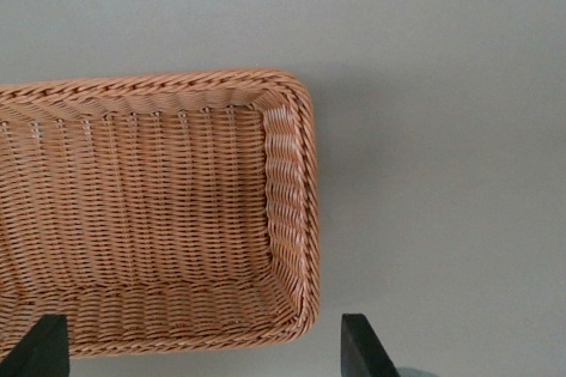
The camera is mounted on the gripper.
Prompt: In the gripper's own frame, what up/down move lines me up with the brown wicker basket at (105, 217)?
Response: 2.4cm down

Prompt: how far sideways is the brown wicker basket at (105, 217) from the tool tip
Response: 10.9cm left

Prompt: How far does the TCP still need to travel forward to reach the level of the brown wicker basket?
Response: Approx. 26.3cm

